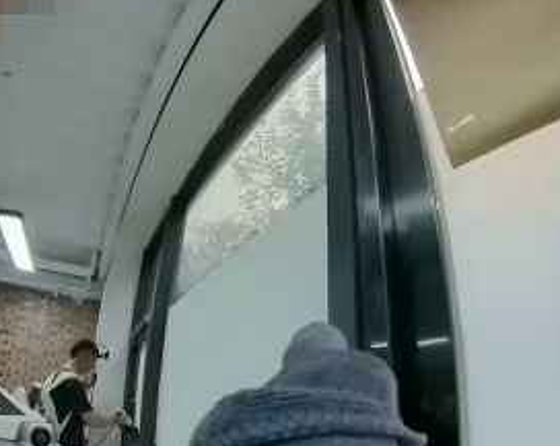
Is the spot at (429,153) nearer than 0.6 meters to the camera or not? (Y/N)
Y.
How far is the spot at (68,122) from me, looking through this camera in m?
1.92 meters.
Would you say the spot at (493,124) or the spot at (136,218) is farther from the camera?
The spot at (136,218).
Compute the depth of the spot at (165,426) in camera coordinates. I need it in m.
1.30 meters.
What's the z-distance of the spot at (344,286) from the camera in m?
0.47 meters.
What distance separates the spot at (149,383) from the camera in m?
1.58 meters.
how far between the spot at (429,153) and the spot at (165,426)
I need it in m.
1.60 meters.
